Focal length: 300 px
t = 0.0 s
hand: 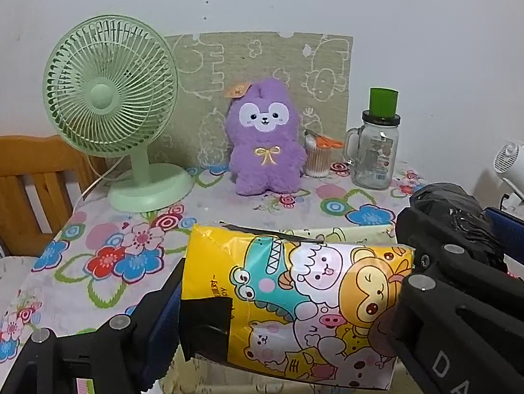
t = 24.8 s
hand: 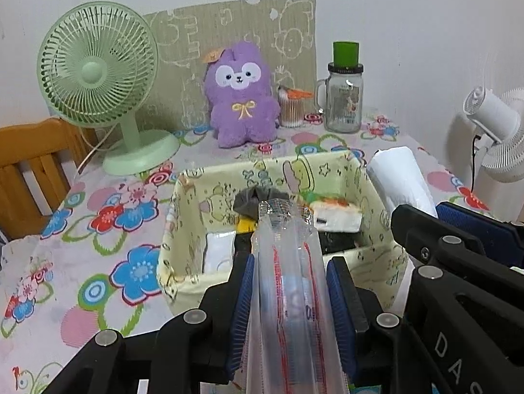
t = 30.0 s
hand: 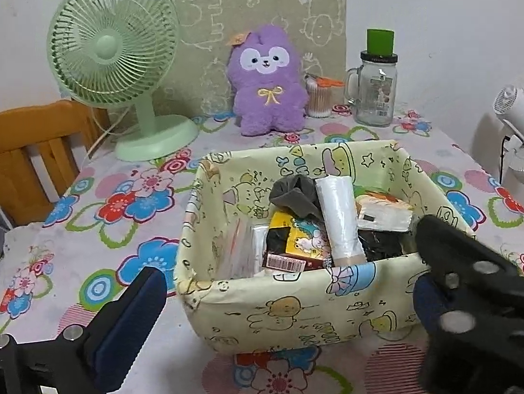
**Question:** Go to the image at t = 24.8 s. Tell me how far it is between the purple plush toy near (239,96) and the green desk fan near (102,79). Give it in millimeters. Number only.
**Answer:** 260

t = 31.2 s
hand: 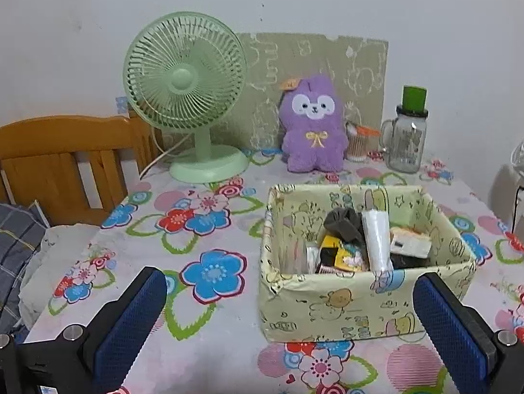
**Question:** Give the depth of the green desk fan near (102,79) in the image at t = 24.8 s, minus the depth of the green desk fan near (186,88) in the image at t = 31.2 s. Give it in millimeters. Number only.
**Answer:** -75

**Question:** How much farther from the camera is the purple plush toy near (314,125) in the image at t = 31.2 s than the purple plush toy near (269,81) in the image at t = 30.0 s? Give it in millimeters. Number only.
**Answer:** 92

